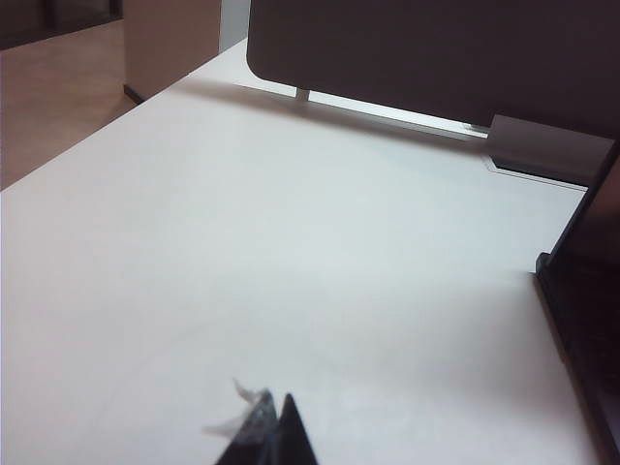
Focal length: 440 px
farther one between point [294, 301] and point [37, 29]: point [37, 29]
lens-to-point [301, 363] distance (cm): 29
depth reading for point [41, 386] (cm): 24
